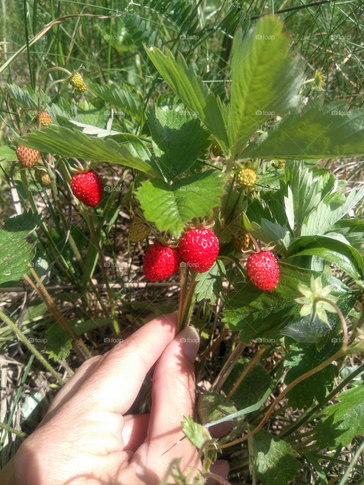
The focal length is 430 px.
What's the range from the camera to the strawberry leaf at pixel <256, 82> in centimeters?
13.7 centimeters.

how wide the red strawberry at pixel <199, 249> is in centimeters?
1.5 centimeters.

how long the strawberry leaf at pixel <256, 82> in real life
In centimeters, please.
4.5 centimeters.

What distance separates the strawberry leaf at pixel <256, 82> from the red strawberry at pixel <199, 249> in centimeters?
6.0 centimeters.

